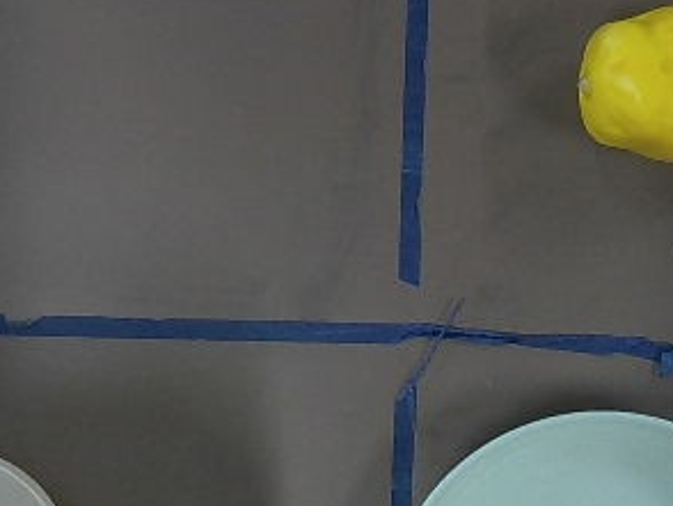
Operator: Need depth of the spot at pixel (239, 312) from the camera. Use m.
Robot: The camera is 0.513 meters from the spot at pixel (239, 312).
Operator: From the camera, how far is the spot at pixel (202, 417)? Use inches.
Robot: Its depth is about 20.3 inches.
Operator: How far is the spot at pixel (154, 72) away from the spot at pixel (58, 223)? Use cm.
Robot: Close to 8.5 centimeters.
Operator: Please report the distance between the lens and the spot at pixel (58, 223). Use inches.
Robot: It's roughly 20.1 inches from the lens.
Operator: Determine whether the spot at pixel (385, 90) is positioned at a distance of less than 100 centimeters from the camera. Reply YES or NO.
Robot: YES
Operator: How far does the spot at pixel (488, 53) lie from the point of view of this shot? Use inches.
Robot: About 20.1 inches.
